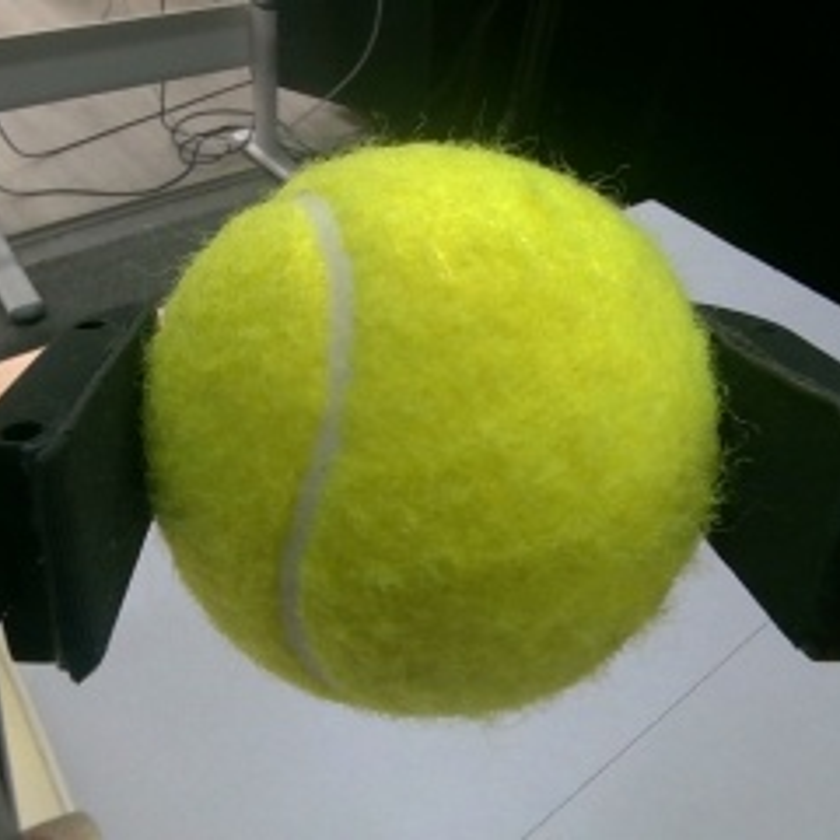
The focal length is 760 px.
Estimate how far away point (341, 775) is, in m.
0.30
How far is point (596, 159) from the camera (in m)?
1.54
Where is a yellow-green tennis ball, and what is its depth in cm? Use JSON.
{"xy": [432, 404], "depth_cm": 7.5}
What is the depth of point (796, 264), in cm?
125.6
